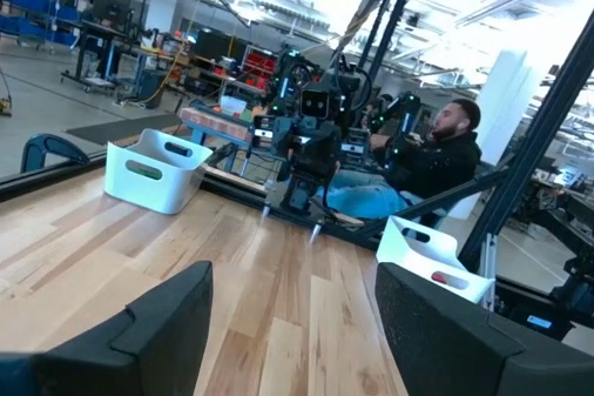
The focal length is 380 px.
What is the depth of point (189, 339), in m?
0.084
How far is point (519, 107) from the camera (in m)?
3.982
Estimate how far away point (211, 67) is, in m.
4.477
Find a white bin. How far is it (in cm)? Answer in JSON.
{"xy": [398, 242], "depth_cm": 63.2}
